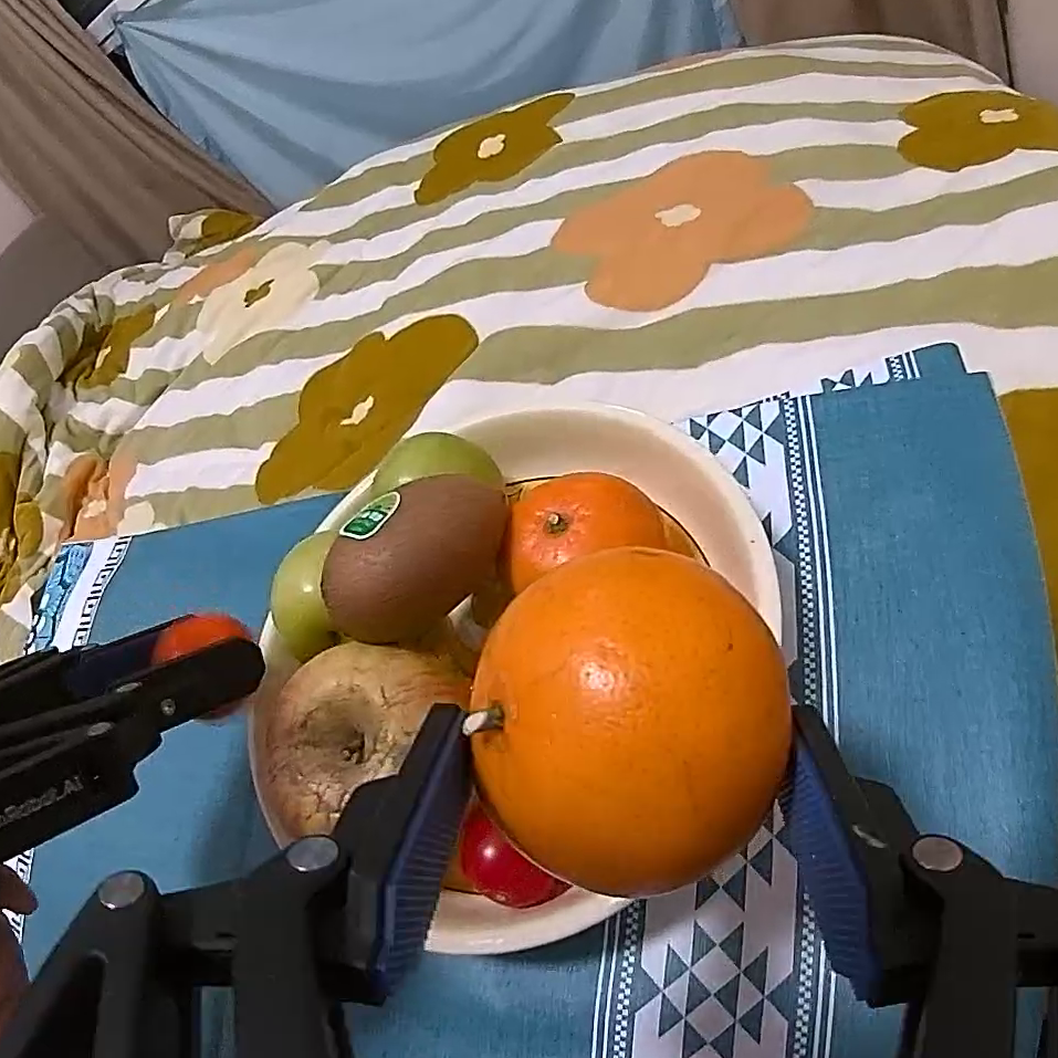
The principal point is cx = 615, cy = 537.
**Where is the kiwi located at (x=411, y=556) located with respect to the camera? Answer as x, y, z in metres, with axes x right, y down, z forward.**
(-0.059, 0.001, 0.186)

